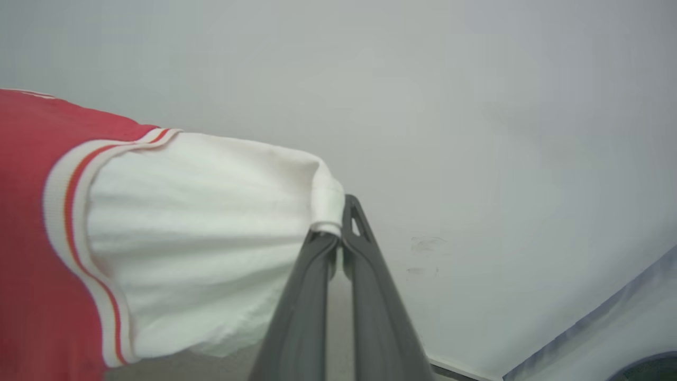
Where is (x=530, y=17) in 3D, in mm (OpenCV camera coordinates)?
(352, -310, 450)

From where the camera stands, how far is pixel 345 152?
591mm

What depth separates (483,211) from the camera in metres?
0.617

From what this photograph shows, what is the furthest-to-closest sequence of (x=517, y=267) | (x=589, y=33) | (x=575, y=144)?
(x=517, y=267), (x=575, y=144), (x=589, y=33)

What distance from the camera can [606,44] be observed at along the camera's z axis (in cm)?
44.6

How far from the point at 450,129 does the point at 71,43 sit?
87.5cm

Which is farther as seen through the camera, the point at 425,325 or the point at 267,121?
the point at 425,325

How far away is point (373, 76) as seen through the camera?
52.1 centimetres

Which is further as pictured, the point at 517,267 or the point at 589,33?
the point at 517,267

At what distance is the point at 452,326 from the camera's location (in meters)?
0.785

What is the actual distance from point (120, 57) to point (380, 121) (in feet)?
1.952

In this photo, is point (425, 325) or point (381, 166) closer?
point (381, 166)

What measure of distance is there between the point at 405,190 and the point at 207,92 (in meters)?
0.504

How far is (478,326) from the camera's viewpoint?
2.547 ft

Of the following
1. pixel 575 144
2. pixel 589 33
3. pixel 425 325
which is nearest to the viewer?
pixel 589 33

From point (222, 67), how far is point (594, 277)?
1071mm

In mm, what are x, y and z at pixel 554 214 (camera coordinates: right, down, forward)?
(519, 63, 600)

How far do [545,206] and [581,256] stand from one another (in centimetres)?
20.0

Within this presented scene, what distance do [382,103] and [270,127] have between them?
0.834 ft

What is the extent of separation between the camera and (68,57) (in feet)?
1.852

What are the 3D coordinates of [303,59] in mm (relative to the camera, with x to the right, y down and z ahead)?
(-69, -260, 521)

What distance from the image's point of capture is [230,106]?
22.61 inches

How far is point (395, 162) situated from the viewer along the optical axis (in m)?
0.590
